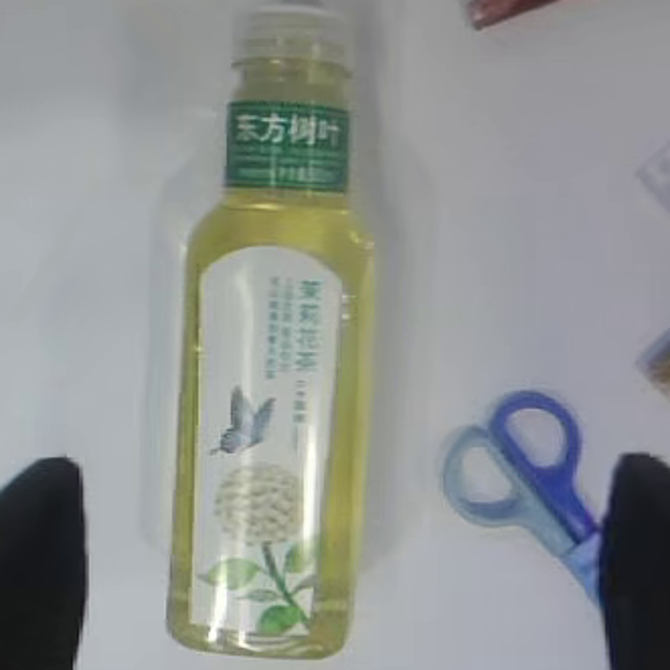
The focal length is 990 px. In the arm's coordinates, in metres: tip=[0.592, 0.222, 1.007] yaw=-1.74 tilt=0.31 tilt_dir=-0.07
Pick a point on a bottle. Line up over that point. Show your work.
Bottle: at (272, 341)
Where the gripper would land: (355, 330)
Error right in the picture ≈ -0.026 m
Error up in the picture ≈ -0.003 m
Picture right, in the arm's axes = (cos(yaw), sin(yaw)) = (cos(-1.74), sin(-1.74)) = (-0.168, -0.986)
Picture up, in the arm's axes = (-sin(yaw), cos(yaw)) = (0.986, -0.168)
Move = error right × picture right + error up × picture up = -0.026 × (-0.168, -0.986) + (-0.003) × (0.986, -0.168) = (0.001, 0.026) m
Goal = tip + move = (0.592, 0.222) + (0.001, 0.026) = (0.593, 0.248) m
Distance to move = √(0.001² + 0.026²) = 0.026 m
Lined up before the move (within 0.02 m)? 0.026 ≥ 0.02, so no
